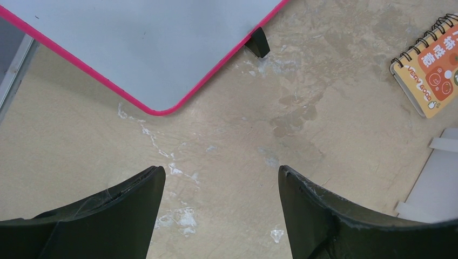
Prompt: Suppose the image is mirrored across its vertical midline. Is the whiteboard at (152, 47) then right or left of centre?
Response: right

Prompt: Could a small rightward step, from the camera's view, help line the gripper up with the orange notebook at (423, 69)?
Response: yes

Prompt: Compared with the left side of the image, does the right side show less or more of the whiteboard at (152, 47)?
Response: less

